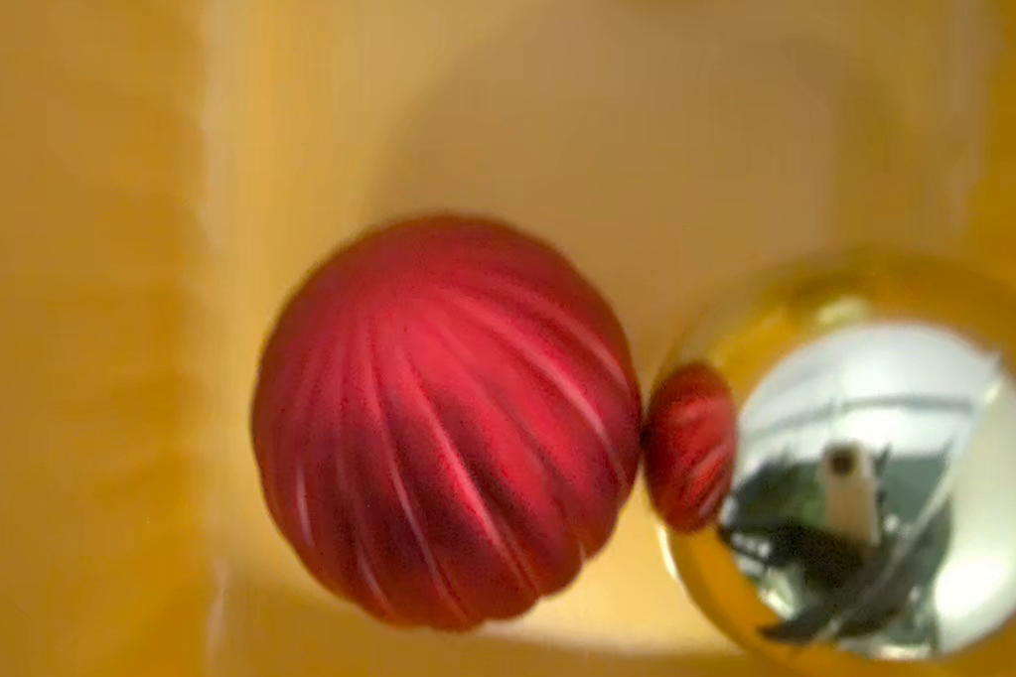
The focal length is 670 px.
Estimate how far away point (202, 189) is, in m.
0.137
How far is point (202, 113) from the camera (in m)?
0.135
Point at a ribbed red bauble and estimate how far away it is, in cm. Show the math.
Position in the image: (447, 422)
Endpoints: (256, 464), (636, 380)
Span in pixels = √((636 - 256)² + (464 - 380)²) = 389 px
Actual span ≈ 5.3 cm
Depth = focal length · actual span / span in pixels = 670 · 5.3 / 389 = 9.1 cm
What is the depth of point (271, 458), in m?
0.091
